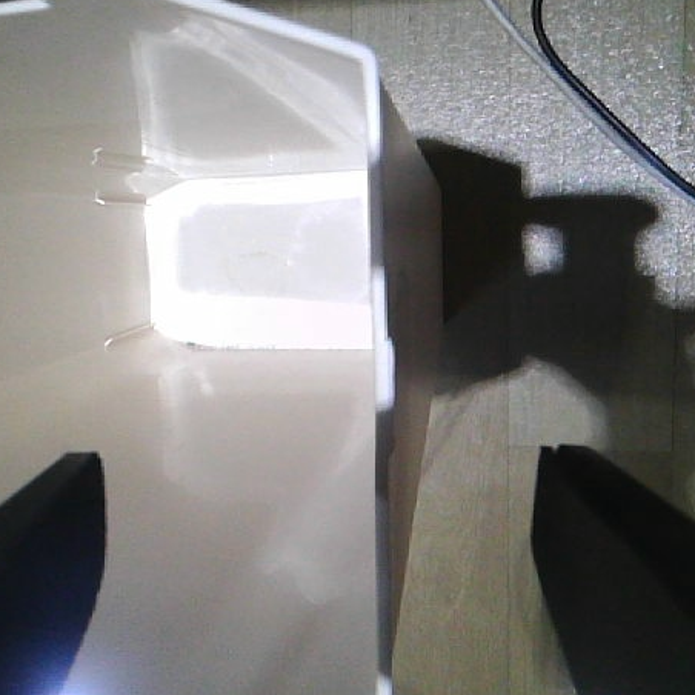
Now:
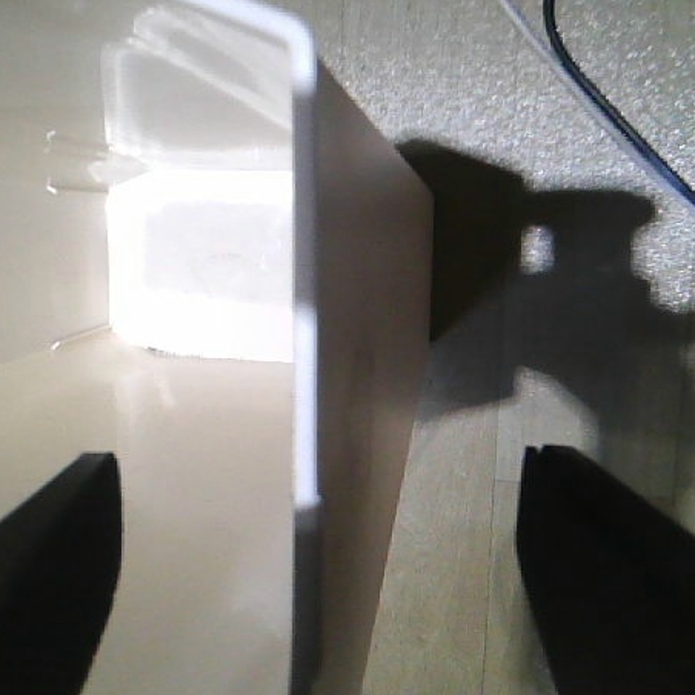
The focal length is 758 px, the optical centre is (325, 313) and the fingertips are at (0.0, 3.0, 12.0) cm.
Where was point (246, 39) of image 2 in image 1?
[314, 60]
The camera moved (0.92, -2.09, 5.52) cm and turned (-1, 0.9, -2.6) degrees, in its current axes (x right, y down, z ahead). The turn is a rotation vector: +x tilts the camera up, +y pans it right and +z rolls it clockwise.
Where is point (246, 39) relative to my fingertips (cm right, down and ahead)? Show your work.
In image 1: (314, 60)
Lens distortion: small
Corrected for the turn = (314, 60) rotated by (1, -0.9, 2.6) degrees = (314, 45)
Shift in x = 314 - 246 = 68 px
Pixels from centre = 314 - 325 = -11 px
Depth = (focal length · move right - pixels from centre · move ahead) / shift = (758 · 0.92 - (-11) · 5.52) / 68 = (697.36 - (-60.72)) / 68 = 758.08 / 68 = 11.1 cm
Right of the camera = (x - centre x) · depth / focal length = (246 - 325) · 11.1 / 758 = -1.2 cm
Down from the camera = (y - centre y) · depth / focal length = (39 - 313) · 11.1 / 758 = -4.0 cm
From the fingertips = (right, down, depth) - fingertips = (-1.2, -4.0, 11.1) - (0.0, 3.0, 12.0) = (-1.2, -7.0, -0.9) cm
Between the fingers? no
